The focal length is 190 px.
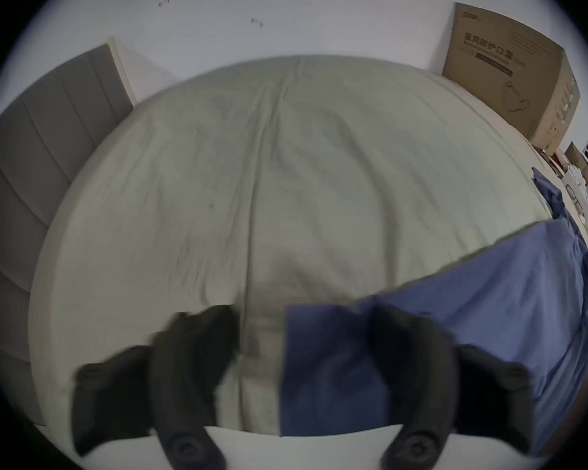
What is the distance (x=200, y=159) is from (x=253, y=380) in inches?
7.85

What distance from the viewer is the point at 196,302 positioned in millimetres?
104

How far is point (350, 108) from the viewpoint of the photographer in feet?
0.707

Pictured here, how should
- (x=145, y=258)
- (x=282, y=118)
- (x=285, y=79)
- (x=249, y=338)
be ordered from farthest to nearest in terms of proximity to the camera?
1. (x=285, y=79)
2. (x=282, y=118)
3. (x=145, y=258)
4. (x=249, y=338)

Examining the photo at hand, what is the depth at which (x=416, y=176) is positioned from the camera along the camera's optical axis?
142mm

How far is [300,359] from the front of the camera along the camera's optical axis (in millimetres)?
90

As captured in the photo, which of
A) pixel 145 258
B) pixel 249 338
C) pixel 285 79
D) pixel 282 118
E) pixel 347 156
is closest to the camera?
pixel 249 338

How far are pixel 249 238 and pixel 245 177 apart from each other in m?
0.060

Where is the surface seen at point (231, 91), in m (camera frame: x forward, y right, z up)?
(0.302, -0.131, 0.289)

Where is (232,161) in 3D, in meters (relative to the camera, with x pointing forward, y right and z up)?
(0.168, -0.060, 0.071)

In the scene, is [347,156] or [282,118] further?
[282,118]

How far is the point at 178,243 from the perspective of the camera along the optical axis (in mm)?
127

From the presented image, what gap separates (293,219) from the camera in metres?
0.129

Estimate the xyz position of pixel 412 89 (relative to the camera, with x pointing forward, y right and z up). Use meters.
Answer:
(0.288, 0.265, 0.327)

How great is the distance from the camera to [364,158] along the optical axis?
15.6 centimetres

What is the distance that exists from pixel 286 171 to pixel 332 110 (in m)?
0.137

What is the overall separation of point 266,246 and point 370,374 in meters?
0.103

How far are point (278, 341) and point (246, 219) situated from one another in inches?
3.24

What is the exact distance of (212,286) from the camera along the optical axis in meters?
0.109

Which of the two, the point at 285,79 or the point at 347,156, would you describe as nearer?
the point at 347,156

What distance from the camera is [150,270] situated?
11.7 centimetres

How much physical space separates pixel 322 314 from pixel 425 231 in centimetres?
9.2
